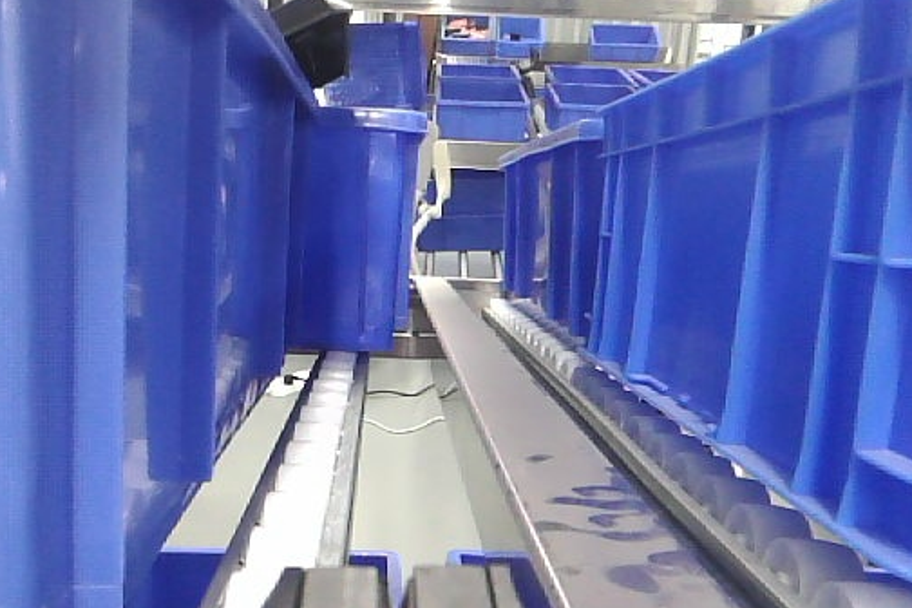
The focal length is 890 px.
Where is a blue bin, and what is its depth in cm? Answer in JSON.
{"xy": [355, 160], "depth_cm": 62.8}
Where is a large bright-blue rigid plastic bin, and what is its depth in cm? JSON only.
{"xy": [789, 286], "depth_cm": 31.0}
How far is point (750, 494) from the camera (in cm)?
33.7
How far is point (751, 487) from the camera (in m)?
0.34
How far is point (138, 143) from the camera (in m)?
0.23
